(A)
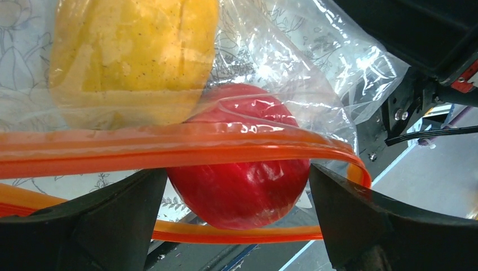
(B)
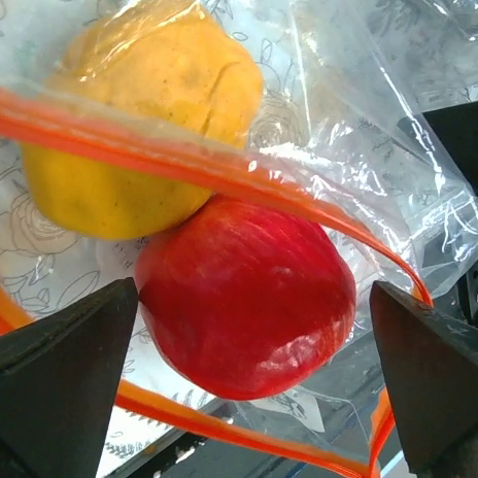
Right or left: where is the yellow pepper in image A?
Left.
